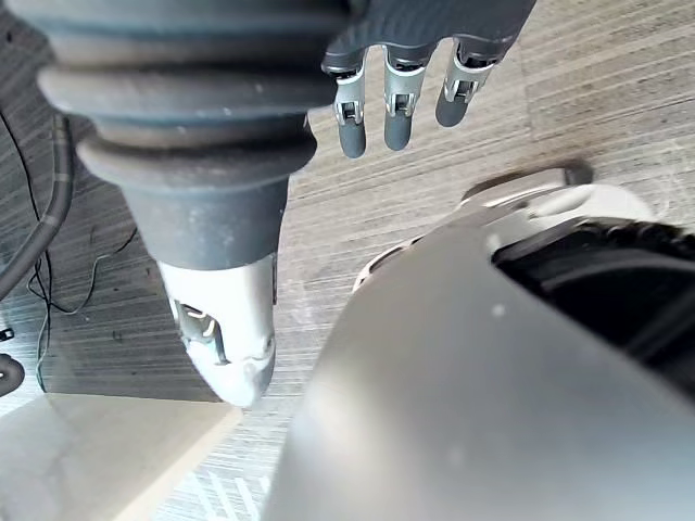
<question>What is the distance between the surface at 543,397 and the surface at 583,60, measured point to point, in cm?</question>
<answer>About 62.0cm</answer>
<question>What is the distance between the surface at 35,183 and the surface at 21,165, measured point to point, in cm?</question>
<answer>About 8.2cm</answer>
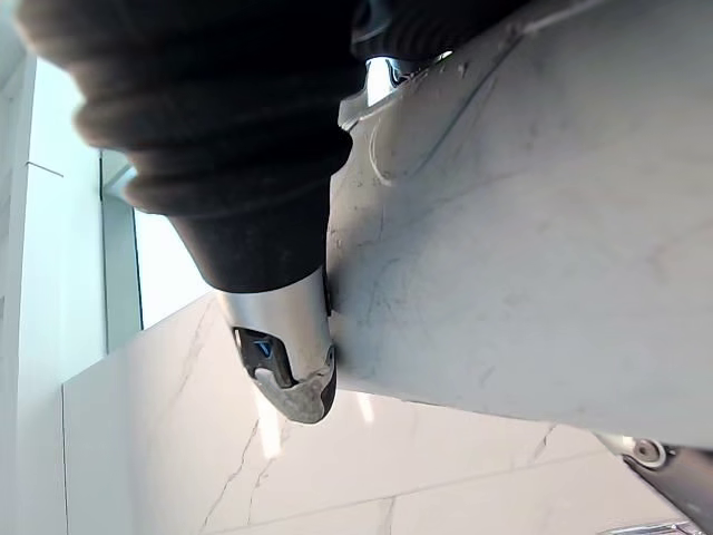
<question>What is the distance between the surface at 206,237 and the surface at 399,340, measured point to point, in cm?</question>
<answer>About 4.8cm</answer>
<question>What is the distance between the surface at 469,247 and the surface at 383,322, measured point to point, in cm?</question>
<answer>About 2.6cm</answer>
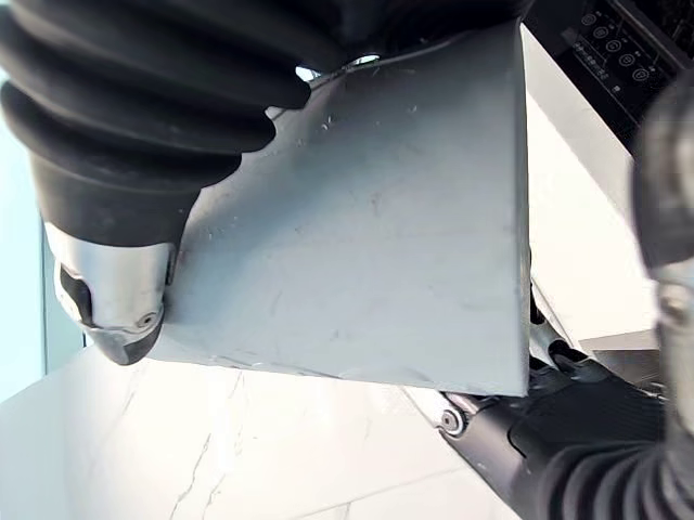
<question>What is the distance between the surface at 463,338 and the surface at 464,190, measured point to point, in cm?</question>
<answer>About 3.0cm</answer>
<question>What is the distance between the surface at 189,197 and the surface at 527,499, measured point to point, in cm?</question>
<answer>About 12.6cm</answer>
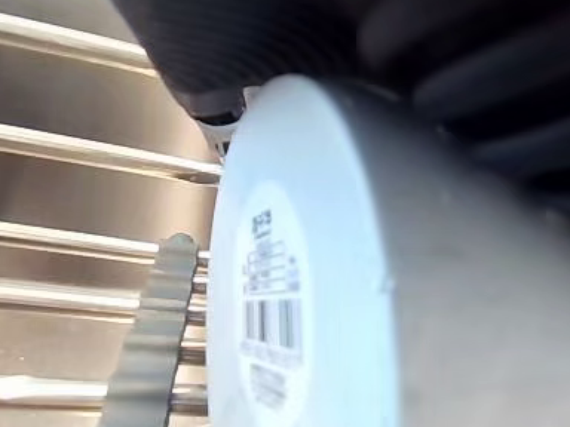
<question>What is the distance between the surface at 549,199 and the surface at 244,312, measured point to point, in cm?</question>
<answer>About 5.3cm</answer>
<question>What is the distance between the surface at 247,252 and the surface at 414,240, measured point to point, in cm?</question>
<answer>About 3.9cm</answer>
